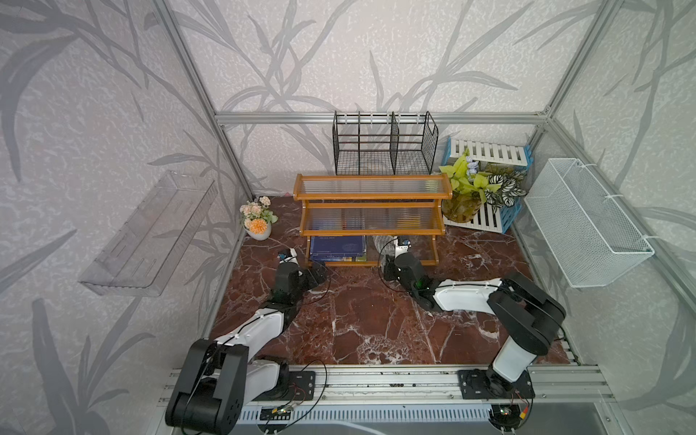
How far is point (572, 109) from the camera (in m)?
0.88
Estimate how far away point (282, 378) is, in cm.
66.2
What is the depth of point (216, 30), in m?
0.77
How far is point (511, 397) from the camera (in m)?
0.73
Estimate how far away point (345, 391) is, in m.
0.75
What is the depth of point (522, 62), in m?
0.85
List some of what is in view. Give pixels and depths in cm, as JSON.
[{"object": "flower pot with orange flowers", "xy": [257, 220], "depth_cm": 99.3}, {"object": "aluminium base rail", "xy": [572, 382], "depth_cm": 77.1}, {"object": "white slatted crate blue frame", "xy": [488, 156], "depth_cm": 98.7}, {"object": "black wire rack", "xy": [365, 143], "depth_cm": 106.3}, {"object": "green potted plant", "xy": [469, 189], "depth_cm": 92.8}, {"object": "variegated dark leaf plant", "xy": [509, 179], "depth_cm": 91.3}]
